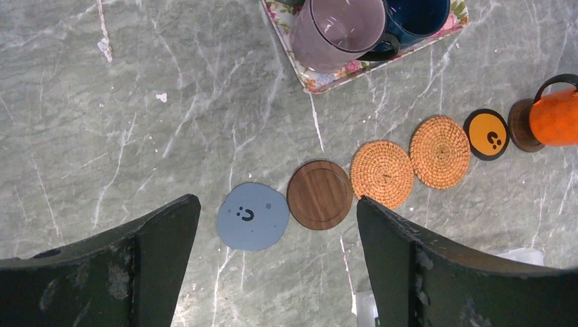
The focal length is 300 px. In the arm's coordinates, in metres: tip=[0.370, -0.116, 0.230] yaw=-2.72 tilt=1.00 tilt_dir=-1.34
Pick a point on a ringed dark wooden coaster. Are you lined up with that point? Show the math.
Ringed dark wooden coaster: at (320, 192)
Where the gripper would land if it went straight down: (233, 193)
Error right in the image ≈ 0.109 m
Error up in the image ≈ 0.001 m
Image right, in the arm's axes = (cos(yaw), sin(yaw)) = (cos(-2.72), sin(-2.72)) = (-0.912, -0.409)
Image up, in the arm's axes = (-sin(yaw), cos(yaw)) = (0.409, -0.912)
Move = error right × image right + error up × image up = 0.109 × (-0.912, -0.409) + 0.001 × (0.409, -0.912) = (-0.099, -0.045) m
New position = tip + move = (0.370, -0.116) + (-0.099, -0.045) = (0.271, -0.161) m
Distance to move = √((-0.099)² + (-0.045)²) = 0.109 m
Lined up (within 0.02 m)? 0.109 ≥ 0.02, so no
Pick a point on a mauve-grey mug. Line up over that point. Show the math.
Mauve-grey mug: at (338, 32)
Where the gripper would land if it went straight down: (233, 193)
Error right in the image ≈ 0.123 m
Error up in the image ≈ 0.203 m
Image right, in the arm's axes = (cos(yaw), sin(yaw)) = (cos(-2.72), sin(-2.72)) = (-0.912, -0.409)
Image up, in the arm's axes = (-sin(yaw), cos(yaw)) = (0.409, -0.912)
Move = error right × image right + error up × image up = 0.123 × (-0.912, -0.409) + 0.203 × (0.409, -0.912) = (-0.029, -0.235) m
New position = tip + move = (0.370, -0.116) + (-0.029, -0.235) = (0.341, -0.351) m
Distance to move = √((-0.029)² + (-0.235)²) = 0.237 m
Lined up before moving (within 0.02 m)? 0.237 ≥ 0.02, so no
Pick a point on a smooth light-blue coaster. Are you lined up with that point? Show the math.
Smooth light-blue coaster: at (253, 210)
Where the gripper would land if it went straight down: (233, 193)
Error right in the image ≈ 0.026 m
Error up in the image ≈ -0.021 m
Image right, in the arm's axes = (cos(yaw), sin(yaw)) = (cos(-2.72), sin(-2.72)) = (-0.912, -0.409)
Image up, in the arm's axes = (-sin(yaw), cos(yaw)) = (0.409, -0.912)
Move = error right × image right + error up × image up = 0.026 × (-0.912, -0.409) + (-0.021) × (0.409, -0.912) = (-0.032, 0.009) m
New position = tip + move = (0.370, -0.116) + (-0.032, 0.009) = (0.338, -0.107) m
Distance to move = √((-0.032)² + 0.009²) = 0.033 m
Lined up (within 0.02 m)? 0.033 ≥ 0.02, so no
